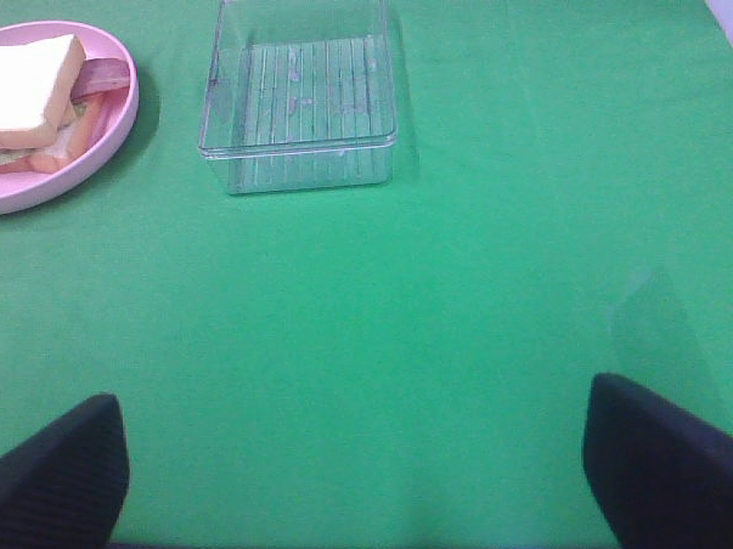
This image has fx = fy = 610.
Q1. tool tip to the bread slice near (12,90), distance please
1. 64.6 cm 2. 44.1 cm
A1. 2

